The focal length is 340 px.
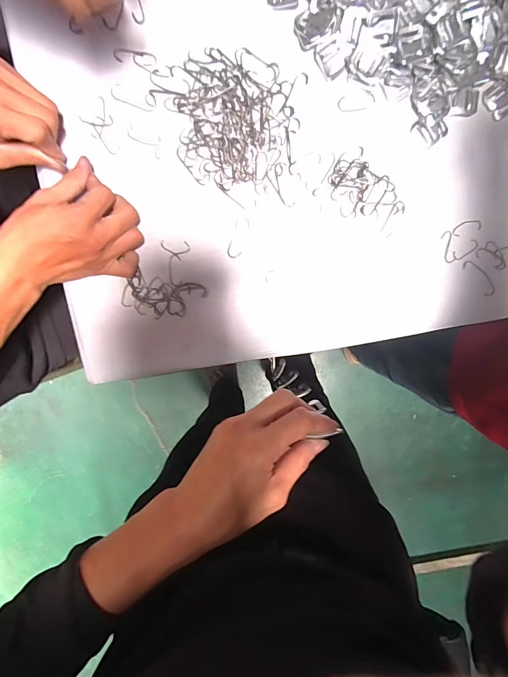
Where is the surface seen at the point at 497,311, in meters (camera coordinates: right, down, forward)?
(0.280, -0.030, 0.393)

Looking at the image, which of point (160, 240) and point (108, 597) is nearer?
point (108, 597)

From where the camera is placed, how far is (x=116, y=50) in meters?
0.336

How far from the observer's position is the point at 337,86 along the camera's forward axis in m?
0.353

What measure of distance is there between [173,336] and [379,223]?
0.259 metres

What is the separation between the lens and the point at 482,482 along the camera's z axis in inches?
51.33

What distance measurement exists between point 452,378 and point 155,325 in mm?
421

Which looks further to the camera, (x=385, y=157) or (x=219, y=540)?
(x=385, y=157)

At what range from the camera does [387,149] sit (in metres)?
0.362

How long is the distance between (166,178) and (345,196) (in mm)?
191

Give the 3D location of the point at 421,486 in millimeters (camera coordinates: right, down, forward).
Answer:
(635, 561, 1298)

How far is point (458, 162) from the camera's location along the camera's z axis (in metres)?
0.372

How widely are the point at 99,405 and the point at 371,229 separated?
110.7cm

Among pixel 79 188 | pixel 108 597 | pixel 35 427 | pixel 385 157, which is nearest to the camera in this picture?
pixel 108 597

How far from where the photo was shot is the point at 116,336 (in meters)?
0.374

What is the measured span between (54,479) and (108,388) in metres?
0.400

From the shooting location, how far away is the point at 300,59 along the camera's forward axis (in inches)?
13.62

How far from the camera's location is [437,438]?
1299 mm

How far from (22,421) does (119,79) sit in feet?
3.947

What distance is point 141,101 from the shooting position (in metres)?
0.344

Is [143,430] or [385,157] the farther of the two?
[143,430]

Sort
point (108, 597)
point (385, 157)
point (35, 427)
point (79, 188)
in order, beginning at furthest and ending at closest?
point (35, 427) → point (385, 157) → point (79, 188) → point (108, 597)

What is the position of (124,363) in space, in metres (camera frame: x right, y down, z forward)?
(-0.144, 0.028, 0.379)
